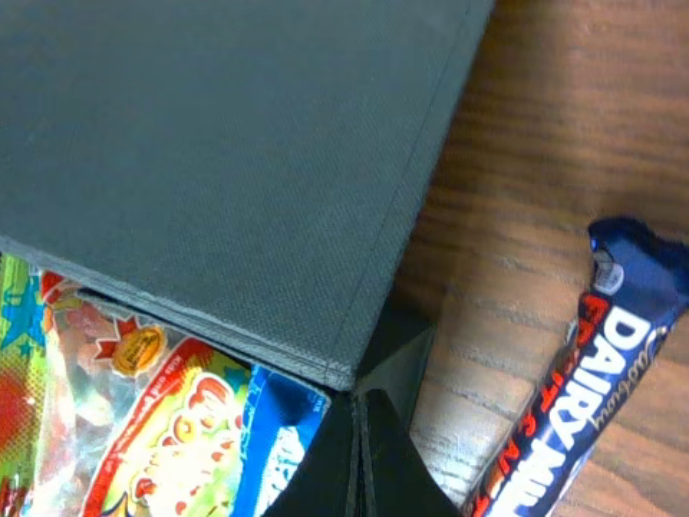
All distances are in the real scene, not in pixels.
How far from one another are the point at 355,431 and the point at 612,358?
78mm

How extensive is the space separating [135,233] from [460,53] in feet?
0.30

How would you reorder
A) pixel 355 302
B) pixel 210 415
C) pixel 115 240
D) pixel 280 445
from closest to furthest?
pixel 355 302 → pixel 115 240 → pixel 280 445 → pixel 210 415

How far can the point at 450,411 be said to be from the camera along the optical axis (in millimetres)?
165

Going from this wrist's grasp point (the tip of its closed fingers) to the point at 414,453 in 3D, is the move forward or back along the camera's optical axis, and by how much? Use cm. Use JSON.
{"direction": "back", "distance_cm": 2.7}

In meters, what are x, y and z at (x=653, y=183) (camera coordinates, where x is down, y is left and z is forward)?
(-0.022, -0.092, 0.136)

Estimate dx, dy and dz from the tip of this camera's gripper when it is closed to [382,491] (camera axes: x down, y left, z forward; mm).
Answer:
(-5, -3, -37)

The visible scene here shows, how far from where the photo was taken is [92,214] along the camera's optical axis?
0.12 meters

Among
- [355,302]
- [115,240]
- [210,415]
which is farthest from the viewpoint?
[210,415]

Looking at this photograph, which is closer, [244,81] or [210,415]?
[244,81]

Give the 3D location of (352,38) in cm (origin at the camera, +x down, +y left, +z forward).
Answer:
(-5.8, -0.2, 12.2)

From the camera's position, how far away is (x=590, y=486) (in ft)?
0.49

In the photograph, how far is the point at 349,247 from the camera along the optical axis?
3.93 inches

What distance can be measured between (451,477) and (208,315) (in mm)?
114

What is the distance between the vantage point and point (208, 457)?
170 millimetres

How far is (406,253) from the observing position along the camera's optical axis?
168 millimetres

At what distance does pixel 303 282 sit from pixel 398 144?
0.04 m

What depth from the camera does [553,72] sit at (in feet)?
0.48

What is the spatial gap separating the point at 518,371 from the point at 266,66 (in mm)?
123

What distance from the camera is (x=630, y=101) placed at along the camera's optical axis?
137 mm

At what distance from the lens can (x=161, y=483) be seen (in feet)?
0.57

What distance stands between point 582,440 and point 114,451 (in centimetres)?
16.2

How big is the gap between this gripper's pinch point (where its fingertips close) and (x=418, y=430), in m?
0.08

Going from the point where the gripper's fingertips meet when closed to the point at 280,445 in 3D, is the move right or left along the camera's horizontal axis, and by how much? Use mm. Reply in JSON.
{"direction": "left", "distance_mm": 21}

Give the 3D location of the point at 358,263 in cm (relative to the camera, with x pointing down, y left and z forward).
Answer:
(0.1, -0.3, 9.8)

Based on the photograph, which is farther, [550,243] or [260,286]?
[550,243]
